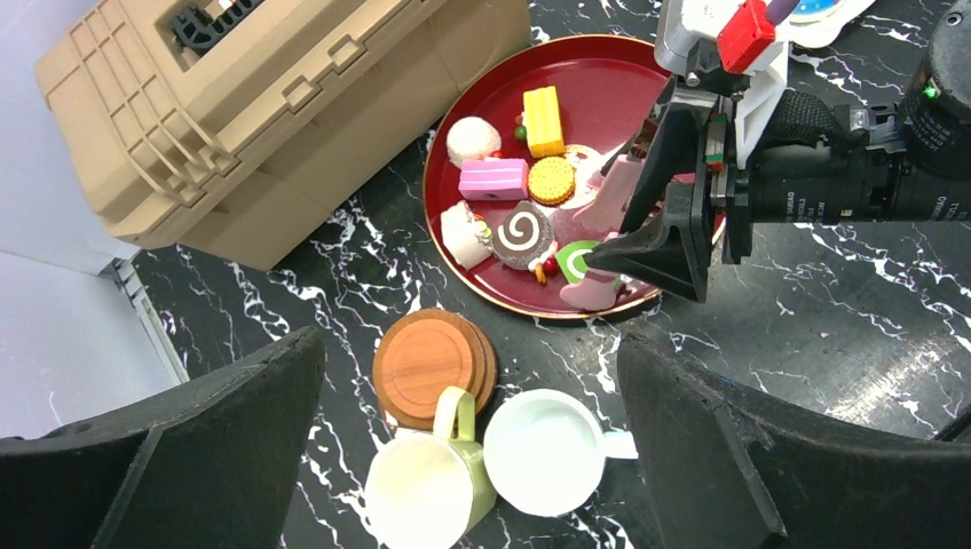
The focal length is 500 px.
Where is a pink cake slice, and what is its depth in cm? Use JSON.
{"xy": [494, 180], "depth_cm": 49.0}
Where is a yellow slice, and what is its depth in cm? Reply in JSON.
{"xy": [544, 120], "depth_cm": 49.1}
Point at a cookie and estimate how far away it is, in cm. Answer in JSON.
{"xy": [552, 180], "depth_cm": 48.9}
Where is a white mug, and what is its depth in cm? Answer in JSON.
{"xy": [544, 452], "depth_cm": 35.8}
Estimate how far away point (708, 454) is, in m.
0.091
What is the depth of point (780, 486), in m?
0.069
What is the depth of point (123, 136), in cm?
38.5
